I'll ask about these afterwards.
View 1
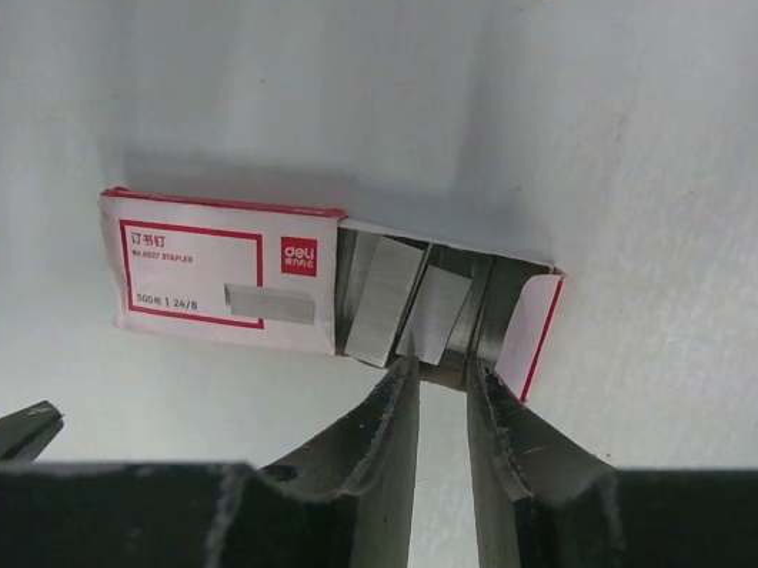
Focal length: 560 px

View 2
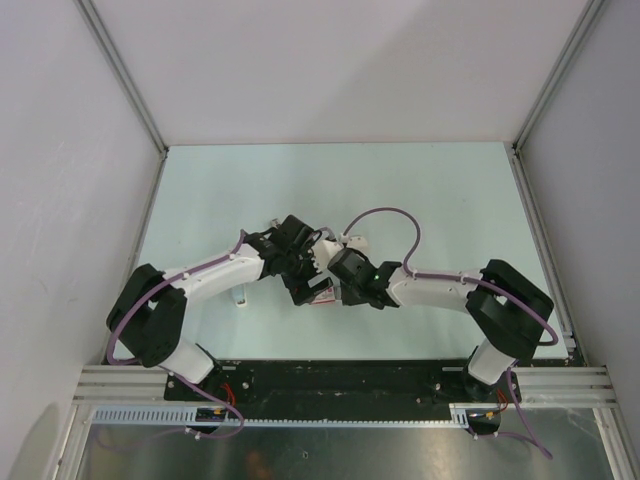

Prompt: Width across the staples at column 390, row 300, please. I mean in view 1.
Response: approx. 1.2 cm

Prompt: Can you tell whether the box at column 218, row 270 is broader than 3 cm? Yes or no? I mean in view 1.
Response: yes

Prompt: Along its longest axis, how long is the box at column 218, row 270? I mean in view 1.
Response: approx. 12.5 cm

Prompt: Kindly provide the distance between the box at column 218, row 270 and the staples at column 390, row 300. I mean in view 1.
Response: approx. 4.8 cm

